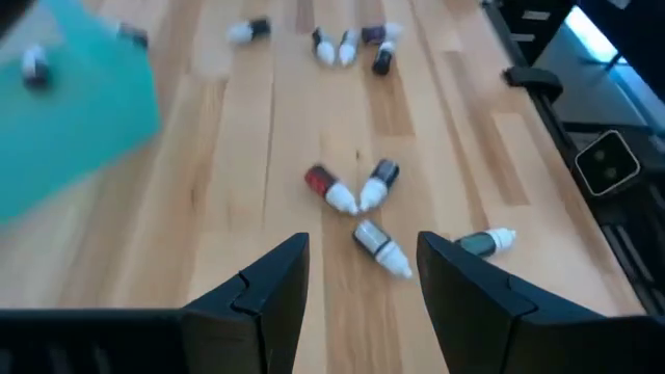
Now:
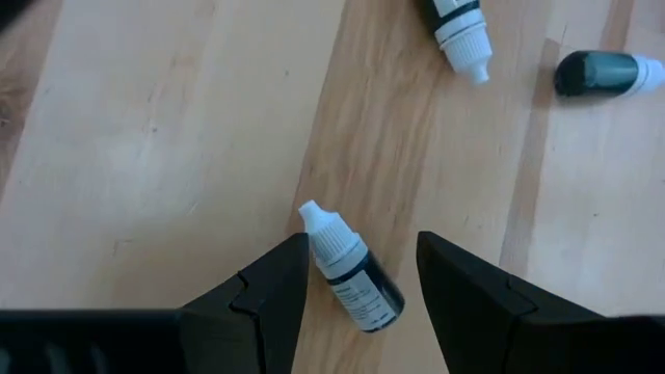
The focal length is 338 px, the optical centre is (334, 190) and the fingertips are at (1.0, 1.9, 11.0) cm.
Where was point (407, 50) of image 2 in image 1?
[364, 272]
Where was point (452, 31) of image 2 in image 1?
[383, 255]
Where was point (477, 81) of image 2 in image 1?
[407, 277]
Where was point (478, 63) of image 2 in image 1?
[403, 268]
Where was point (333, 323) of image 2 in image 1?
out of view
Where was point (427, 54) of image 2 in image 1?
[377, 271]
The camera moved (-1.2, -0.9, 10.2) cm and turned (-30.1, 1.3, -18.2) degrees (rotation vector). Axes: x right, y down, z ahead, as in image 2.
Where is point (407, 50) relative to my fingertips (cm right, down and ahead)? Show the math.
In image 1: (364, 272)
Lens distortion: small
Without the rotation = (364, 272) rotated by (30.1, -1.3, 18.2) degrees = (358, 97)
Disparity in x = 358 - 407 = -49 px
Pixels from centre = 358 - 334 = 24 px
Depth = (focal length · move right - pixels from centre · move ahead) / disparity = (338 · (-1.2) - 24 · 10.2) / (-49) = (-405.6 - 244.8) / (-49) = -650.4 / (-49) = 13.3 cm
Right of the camera = (x - centre x) · depth / focal length = (407 - 334) · 13.3 / 338 = 2.9 cm
Down from the camera = (y - centre y) · depth / focal length = (50 - 190) · 13.3 / 338 = -5.5 cm
Offset = (right, down, depth) - fingertips = (2.9, -5.5, 13.3) - (1.0, 1.9, 11.0) = (1.9, -7.4, 2.3) cm
Between the fingers? no
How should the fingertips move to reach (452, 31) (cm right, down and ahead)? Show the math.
In image 1: (383, 255)
Lens distortion: small
Without the rotation = (383, 255) rotated by (30.1, -1.3, 18.2) degrees = (382, 87)
Disparity in x = 382 - 452 = -70 px
Pixels from centre = 382 - 334 = 48 px
Depth = (focal length · move right - pixels from centre · move ahead) / disparity = (338 · (-1.2) - 48 · 10.2) / (-70) = (-405.6 - 489.6) / (-70) = -895.2 / (-70) = 12.8 cm
Right of the camera = (x - centre x) · depth / focal length = (452 - 334) · 12.8 / 338 = 4.5 cm
Down from the camera = (y - centre y) · depth / focal length = (31 - 190) · 12.8 / 338 = -6.0 cm
Offset = (right, down, depth) - fingertips = (4.5, -6.0, 12.8) - (1.0, 1.9, 11.0) = (3.5, -7.9, 1.8) cm
Between the fingers? no
